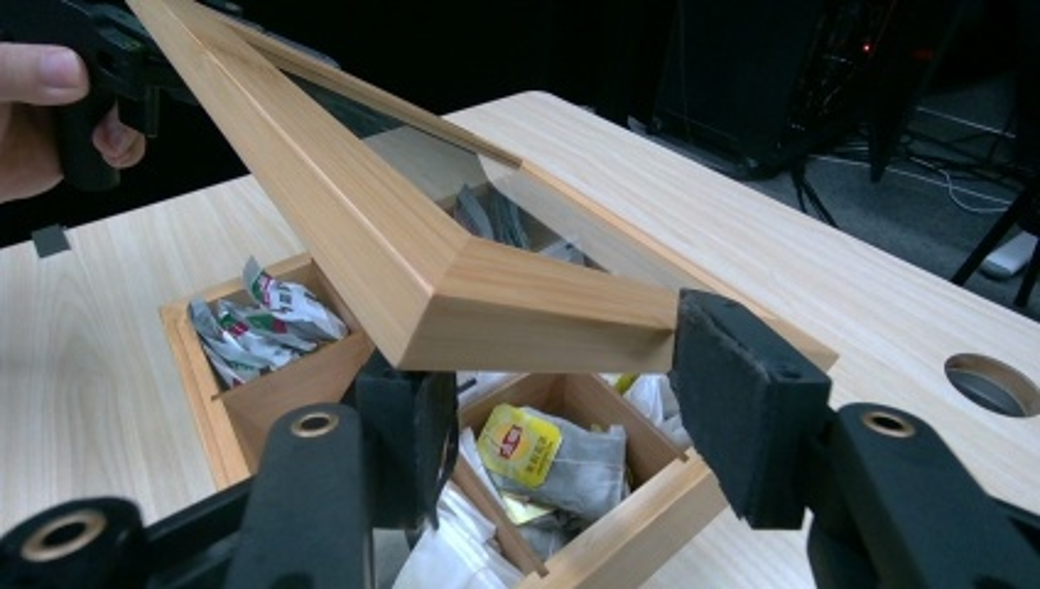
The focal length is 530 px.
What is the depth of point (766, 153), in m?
1.669
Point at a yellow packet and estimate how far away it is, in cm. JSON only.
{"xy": [518, 445], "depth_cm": 22.4}
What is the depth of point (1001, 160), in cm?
179.2
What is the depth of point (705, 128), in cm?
174.7
